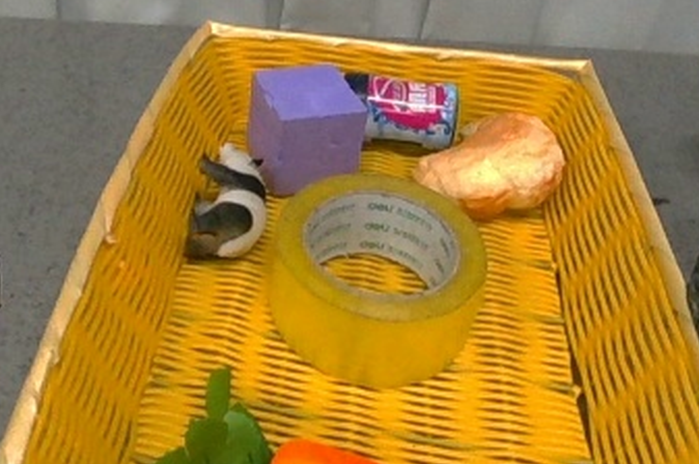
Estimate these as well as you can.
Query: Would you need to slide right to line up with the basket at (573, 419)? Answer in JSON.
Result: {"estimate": true}
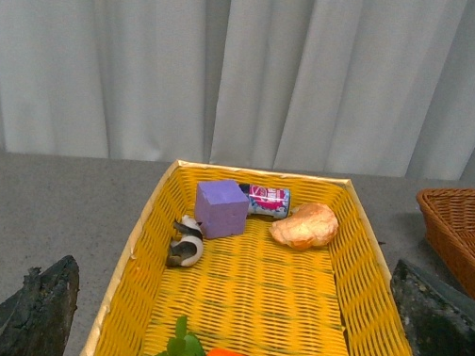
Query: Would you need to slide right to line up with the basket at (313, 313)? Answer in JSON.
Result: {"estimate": true}
